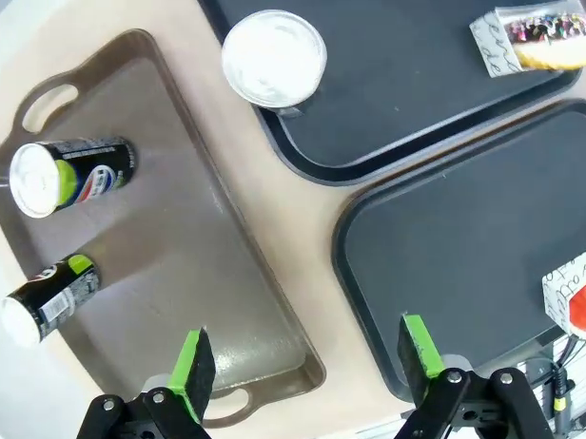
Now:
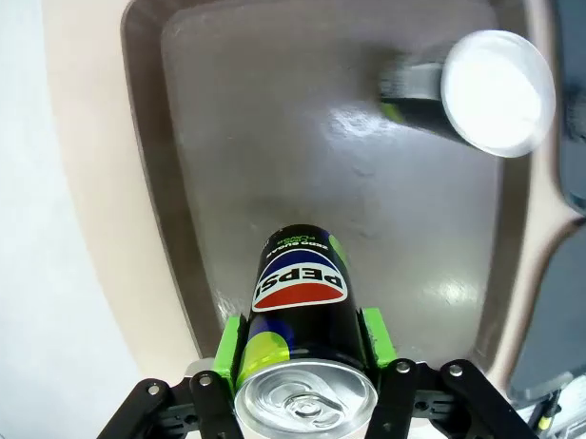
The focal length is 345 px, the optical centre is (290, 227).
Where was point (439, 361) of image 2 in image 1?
[276, 367]
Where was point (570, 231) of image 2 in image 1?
[359, 206]
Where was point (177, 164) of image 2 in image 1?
[36, 255]
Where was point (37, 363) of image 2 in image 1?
[35, 405]
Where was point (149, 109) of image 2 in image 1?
[10, 228]
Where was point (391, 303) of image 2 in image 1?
[191, 320]
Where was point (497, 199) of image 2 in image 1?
[228, 210]
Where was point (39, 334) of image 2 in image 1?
[27, 382]
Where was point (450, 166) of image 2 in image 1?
[171, 201]
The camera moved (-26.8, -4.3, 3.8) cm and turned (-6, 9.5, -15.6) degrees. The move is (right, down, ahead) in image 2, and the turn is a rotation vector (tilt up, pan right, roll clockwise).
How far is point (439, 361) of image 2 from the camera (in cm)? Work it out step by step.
In image 1: (276, 367)
Lens distortion: too large to triangulate
Depth ≈ 32.4 cm
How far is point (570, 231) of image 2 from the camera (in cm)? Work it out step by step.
In image 1: (359, 206)
Lens distortion: too large to triangulate
Depth ≈ 27.0 cm
